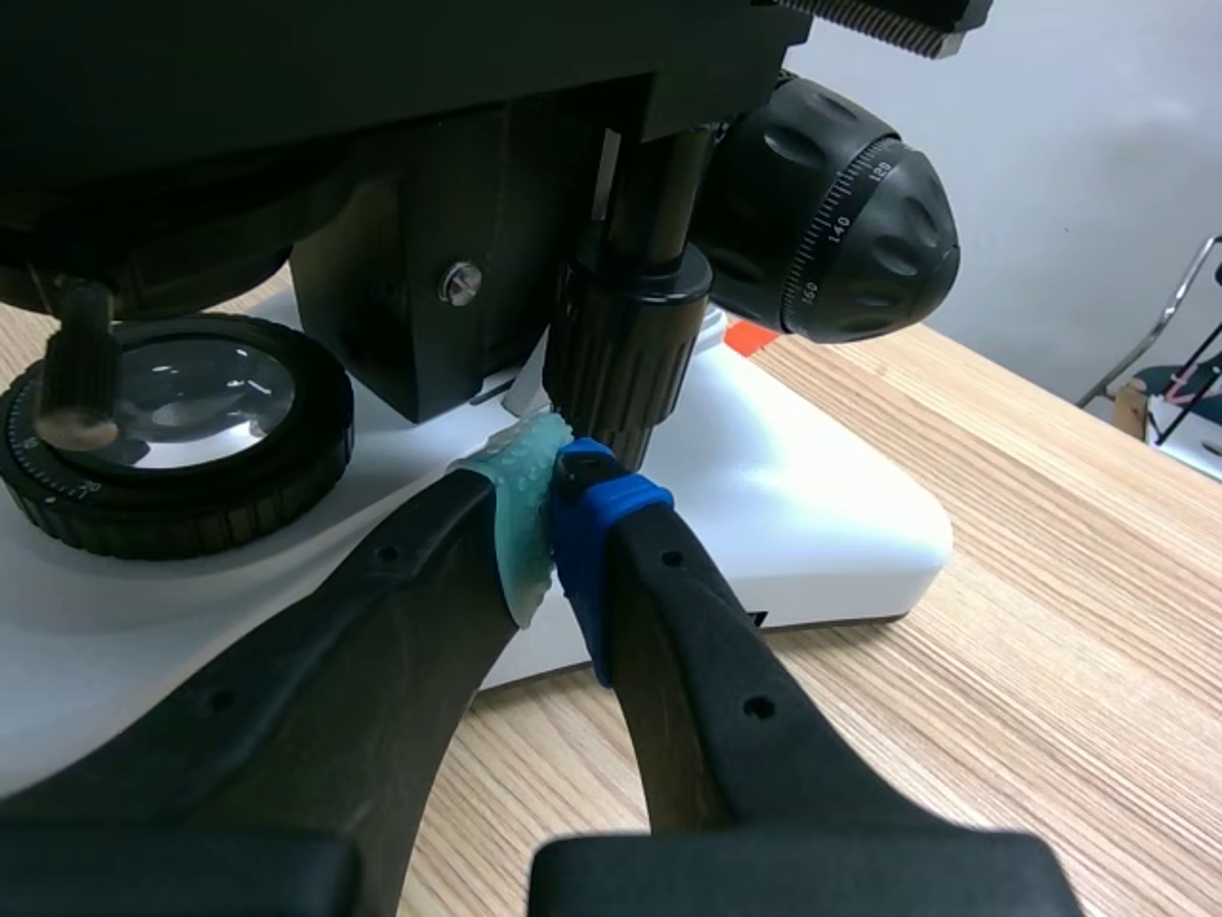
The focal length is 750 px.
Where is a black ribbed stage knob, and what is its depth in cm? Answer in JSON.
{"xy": [629, 365], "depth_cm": 13.5}
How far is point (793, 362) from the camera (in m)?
0.358
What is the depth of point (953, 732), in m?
0.226
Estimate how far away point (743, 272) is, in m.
0.162
